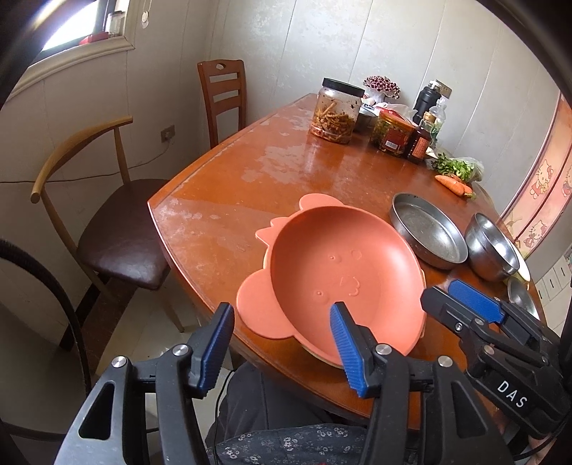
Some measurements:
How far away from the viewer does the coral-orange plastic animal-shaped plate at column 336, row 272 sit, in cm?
Depth: 18.6cm.
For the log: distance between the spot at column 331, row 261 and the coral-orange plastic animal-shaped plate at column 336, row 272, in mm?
About 12mm apart.
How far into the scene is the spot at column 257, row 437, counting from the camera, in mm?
Maybe 211mm.
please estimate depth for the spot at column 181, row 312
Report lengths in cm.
The depth is 85.7cm.
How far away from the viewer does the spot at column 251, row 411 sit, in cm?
Maybe 28.6cm.
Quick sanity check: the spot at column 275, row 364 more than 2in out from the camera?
yes
